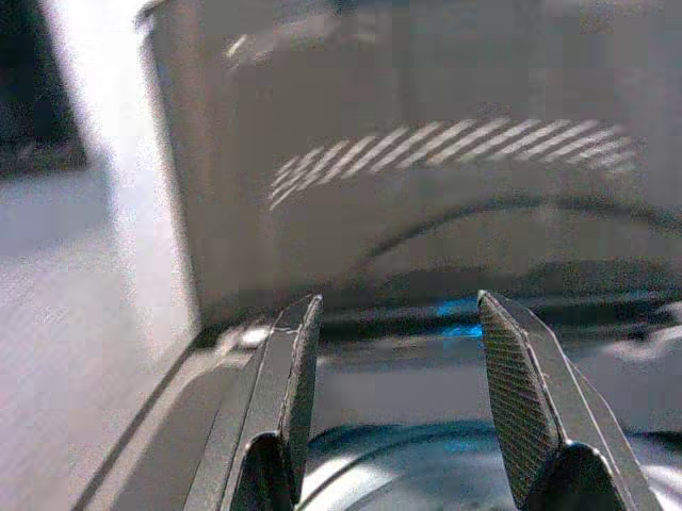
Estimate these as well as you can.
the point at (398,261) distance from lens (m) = 0.367
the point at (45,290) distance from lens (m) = 0.394
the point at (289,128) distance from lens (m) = 0.340
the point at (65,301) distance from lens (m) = 0.416
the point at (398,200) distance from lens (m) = 0.352
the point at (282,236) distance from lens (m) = 0.364
